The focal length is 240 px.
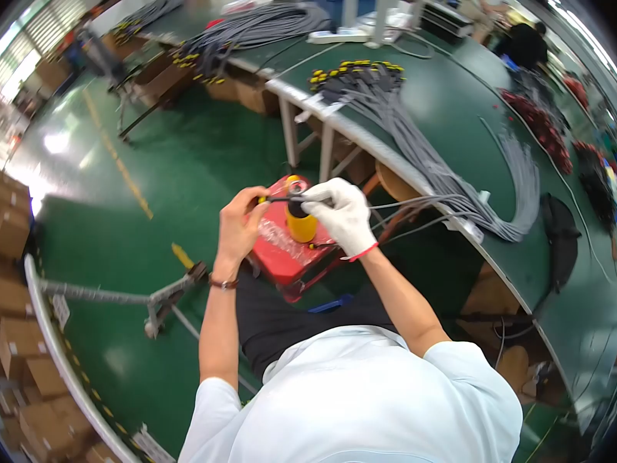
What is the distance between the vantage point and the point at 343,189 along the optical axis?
0.377 meters

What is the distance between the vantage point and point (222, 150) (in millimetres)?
1235

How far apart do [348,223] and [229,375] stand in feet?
1.028

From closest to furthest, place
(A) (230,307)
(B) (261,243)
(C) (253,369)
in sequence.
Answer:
(A) (230,307)
(C) (253,369)
(B) (261,243)

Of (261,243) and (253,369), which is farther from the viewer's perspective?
(261,243)

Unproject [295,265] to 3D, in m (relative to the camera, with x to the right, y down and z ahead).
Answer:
(-0.036, 0.097, 0.669)

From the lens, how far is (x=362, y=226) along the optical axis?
373mm

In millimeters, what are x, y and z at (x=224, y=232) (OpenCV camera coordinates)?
(-129, 2, 348)

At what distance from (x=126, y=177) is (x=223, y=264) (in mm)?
1380

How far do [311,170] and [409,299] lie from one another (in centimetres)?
112.0

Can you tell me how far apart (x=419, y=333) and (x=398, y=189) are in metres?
0.502

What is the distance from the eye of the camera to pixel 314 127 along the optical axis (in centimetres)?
111.8

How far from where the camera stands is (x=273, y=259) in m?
0.668

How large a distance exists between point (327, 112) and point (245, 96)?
98.7cm

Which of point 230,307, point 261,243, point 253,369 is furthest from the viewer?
point 261,243

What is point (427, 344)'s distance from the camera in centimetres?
30.9

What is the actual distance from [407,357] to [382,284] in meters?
0.142

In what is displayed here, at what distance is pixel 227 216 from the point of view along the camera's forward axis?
0.347 metres

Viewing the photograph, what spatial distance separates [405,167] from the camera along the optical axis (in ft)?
1.449

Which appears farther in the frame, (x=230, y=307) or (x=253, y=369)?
(x=253, y=369)

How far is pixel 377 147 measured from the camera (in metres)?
0.456

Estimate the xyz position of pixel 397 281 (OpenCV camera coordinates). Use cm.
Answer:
(14.9, 8.2, 36.9)
